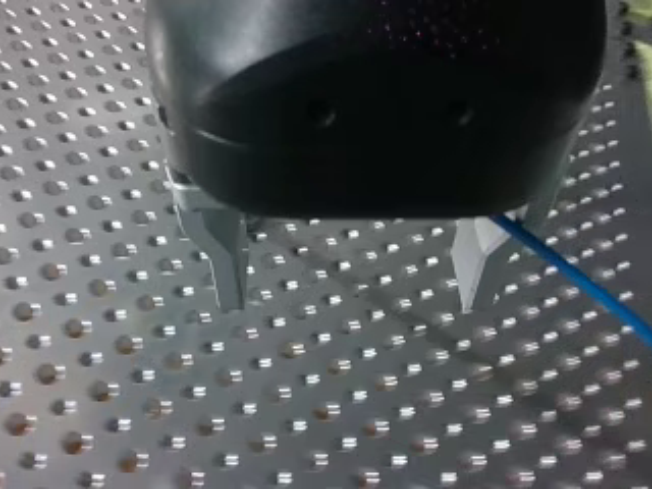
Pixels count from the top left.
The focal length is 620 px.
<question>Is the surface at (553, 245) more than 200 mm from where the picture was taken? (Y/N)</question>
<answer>Y</answer>
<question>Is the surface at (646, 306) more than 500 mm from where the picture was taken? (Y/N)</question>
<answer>N</answer>
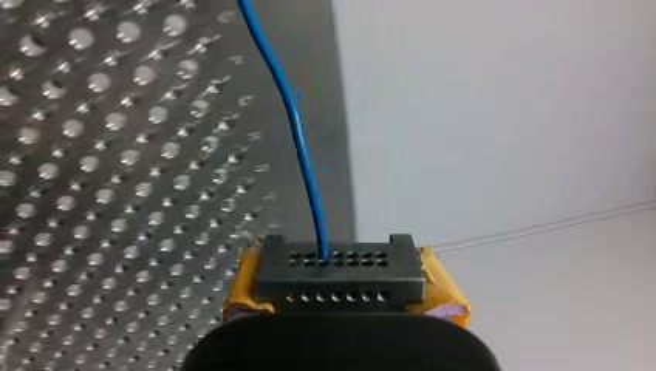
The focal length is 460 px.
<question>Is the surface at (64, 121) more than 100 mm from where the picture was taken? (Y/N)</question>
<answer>Y</answer>
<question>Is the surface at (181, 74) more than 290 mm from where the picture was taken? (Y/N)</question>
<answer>N</answer>
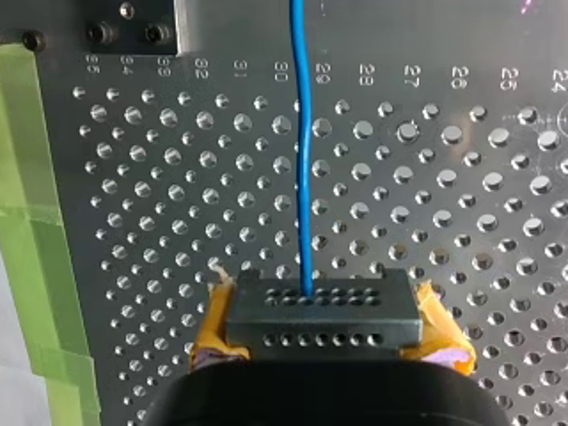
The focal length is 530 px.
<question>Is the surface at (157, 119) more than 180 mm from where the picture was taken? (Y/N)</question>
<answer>Y</answer>
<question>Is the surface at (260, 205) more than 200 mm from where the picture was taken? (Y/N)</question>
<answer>Y</answer>
